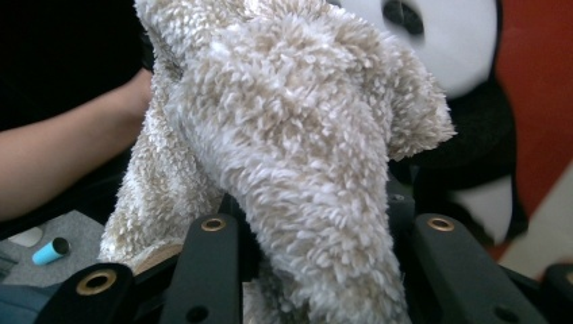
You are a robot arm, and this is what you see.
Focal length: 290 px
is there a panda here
Yep
